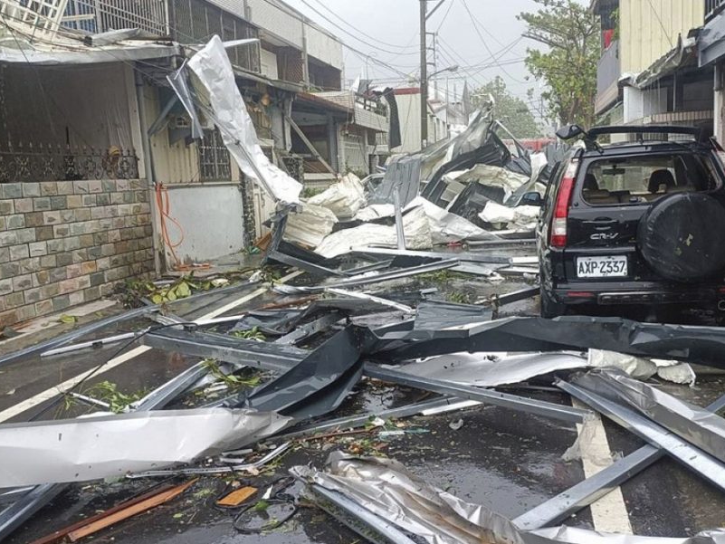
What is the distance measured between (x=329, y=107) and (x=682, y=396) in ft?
61.0

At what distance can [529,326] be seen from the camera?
5127 mm

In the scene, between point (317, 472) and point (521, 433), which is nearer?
point (317, 472)

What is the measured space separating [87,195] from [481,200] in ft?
34.4

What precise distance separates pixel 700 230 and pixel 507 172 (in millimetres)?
13988

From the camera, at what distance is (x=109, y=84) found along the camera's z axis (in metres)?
11.7

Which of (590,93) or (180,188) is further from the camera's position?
(590,93)

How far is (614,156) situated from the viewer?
19.3ft

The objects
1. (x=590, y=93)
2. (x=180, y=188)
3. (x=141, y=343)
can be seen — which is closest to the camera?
(x=141, y=343)

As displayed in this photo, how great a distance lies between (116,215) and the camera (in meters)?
10.7

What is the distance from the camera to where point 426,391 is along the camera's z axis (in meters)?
5.08

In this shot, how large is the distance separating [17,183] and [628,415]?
7682mm

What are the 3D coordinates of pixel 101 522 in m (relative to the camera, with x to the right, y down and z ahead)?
(-1.29, 1.24, 3.42)

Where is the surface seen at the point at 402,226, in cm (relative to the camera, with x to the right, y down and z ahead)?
(77, -88, 1343)

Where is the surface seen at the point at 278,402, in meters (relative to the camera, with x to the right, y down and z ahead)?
(-0.55, 0.86, 4.55)

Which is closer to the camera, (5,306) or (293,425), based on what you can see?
(293,425)

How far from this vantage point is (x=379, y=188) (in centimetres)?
1924

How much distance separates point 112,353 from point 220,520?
4.02m

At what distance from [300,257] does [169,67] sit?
3.67m

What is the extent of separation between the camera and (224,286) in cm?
1069

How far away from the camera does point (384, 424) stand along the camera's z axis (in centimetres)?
454

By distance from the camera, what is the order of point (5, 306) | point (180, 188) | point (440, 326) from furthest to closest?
point (180, 188), point (5, 306), point (440, 326)

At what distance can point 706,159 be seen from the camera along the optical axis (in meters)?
5.72
